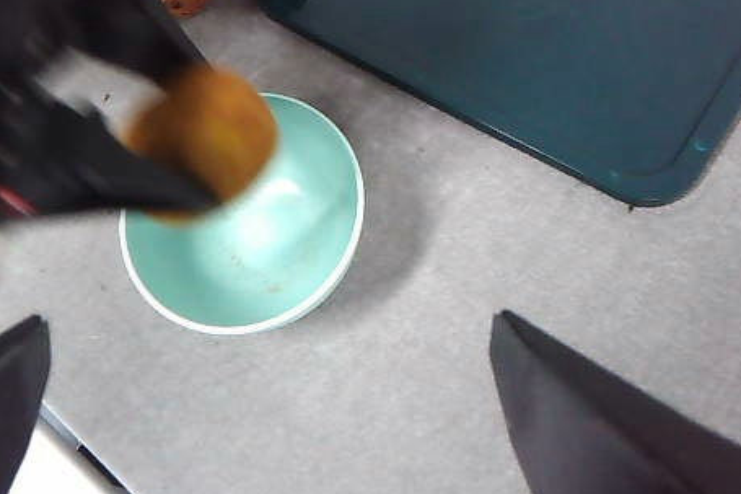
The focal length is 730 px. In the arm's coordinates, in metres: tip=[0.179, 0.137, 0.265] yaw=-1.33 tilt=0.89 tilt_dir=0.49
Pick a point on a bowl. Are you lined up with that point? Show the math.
Bowl: at (298, 245)
Spot straight below the gripper: (426, 470)
Offset right in the picture ~ -0.055 m
Offset up in the picture ~ 0.110 m
Picture right, in the arm's axes = (cos(yaw), sin(yaw)) = (cos(-1.33), sin(-1.33)) = (0.238, -0.971)
Picture up, in the arm's axes = (-sin(yaw), cos(yaw)) = (0.971, 0.238)
Move = offset right * picture right + offset up * picture up = -0.055 * (0.238, -0.971) + 0.110 * (0.971, 0.238) = (0.094, 0.080) m
Target = tip + move = (0.179, 0.137) + (0.094, 0.080) = (0.273, 0.217) m
Distance to move = sqrt(0.094**2 + 0.080**2) = 0.123 m
Lined up (within 0.02 m)? 0.123 >= 0.02, so no
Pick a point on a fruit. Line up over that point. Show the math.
Fruit: at (206, 132)
Spot straight below the gripper: (426, 470)
Offset right in the picture ~ -0.055 m
Offset up in the picture ~ 0.104 m
Picture right, in the arm's axes = (cos(yaw), sin(yaw)) = (cos(-1.33), sin(-1.33)) = (0.238, -0.971)
Picture up, in the arm's axes = (-sin(yaw), cos(yaw)) = (0.971, 0.238)
Move = offset right * picture right + offset up * picture up = -0.055 * (0.238, -0.971) + 0.104 * (0.971, 0.238) = (0.088, 0.078) m
Target = tip + move = (0.179, 0.137) + (0.088, 0.078) = (0.267, 0.215) m
Distance to move = sqrt(0.088**2 + 0.078**2) = 0.118 m
Lined up before the move (within 0.02 m)? 0.118 >= 0.02, so no
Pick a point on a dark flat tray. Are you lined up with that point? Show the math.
Dark flat tray: at (518, 0)
Spot straight below the gripper: (426, 470)
Offset right in the picture ~ 0.075 m
Offset up in the picture ~ 0.238 m
Picture right, in the arm's axes = (cos(yaw), sin(yaw)) = (cos(-1.33), sin(-1.33)) = (0.238, -0.971)
Picture up, in the arm's axes = (-sin(yaw), cos(yaw)) = (0.971, 0.238)
Move = offset right * picture right + offset up * picture up = 0.075 * (0.238, -0.971) + 0.238 * (0.971, 0.238) = (0.249, -0.016) m
Target = tip + move = (0.179, 0.137) + (0.249, -0.016) = (0.428, 0.121) m
Distance to move = sqrt(0.249**2 + (-0.016)**2) = 0.250 m
Lined up (within 0.02 m)? 0.250 >= 0.02, so no
